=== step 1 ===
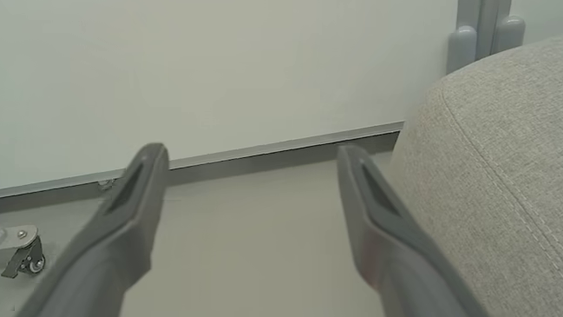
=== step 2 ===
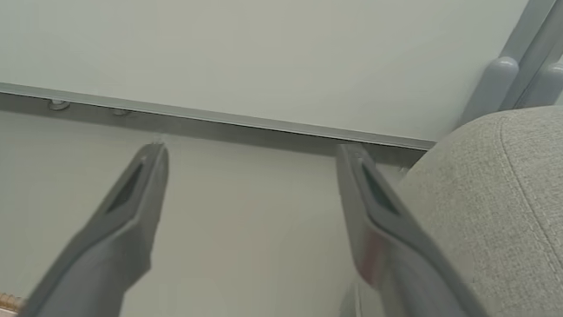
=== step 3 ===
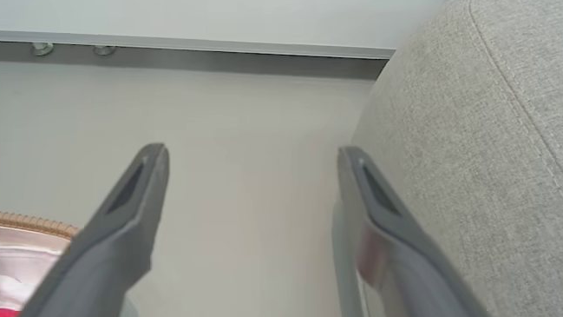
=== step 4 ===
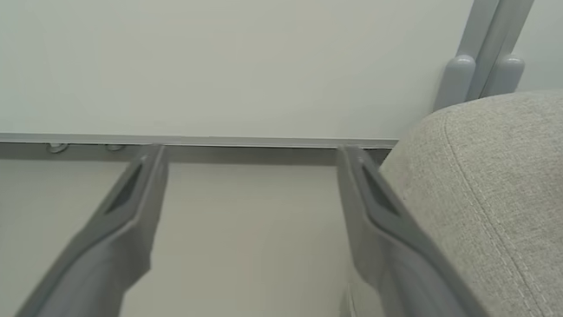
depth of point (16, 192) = 68.8 centimeters
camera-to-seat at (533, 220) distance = 26.5 centimeters
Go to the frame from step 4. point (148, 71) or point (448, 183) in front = point (448, 183)
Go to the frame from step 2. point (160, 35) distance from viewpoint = 55.9 centimeters
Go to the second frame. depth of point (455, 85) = 60.4 centimeters
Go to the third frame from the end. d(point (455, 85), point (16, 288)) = 62.5 centimeters
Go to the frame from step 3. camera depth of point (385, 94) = 34.8 centimeters
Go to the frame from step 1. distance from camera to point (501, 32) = 64.1 centimeters
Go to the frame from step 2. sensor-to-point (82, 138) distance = 68.2 centimeters
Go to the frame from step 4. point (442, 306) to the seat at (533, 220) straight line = 22.8 centimeters
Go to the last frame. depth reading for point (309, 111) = 66.9 centimeters
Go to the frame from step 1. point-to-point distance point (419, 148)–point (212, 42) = 36.0 centimeters
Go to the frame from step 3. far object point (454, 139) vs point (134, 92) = point (134, 92)
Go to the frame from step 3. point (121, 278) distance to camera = 7.9 centimeters
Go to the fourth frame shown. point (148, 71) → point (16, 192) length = 32.6 centimeters
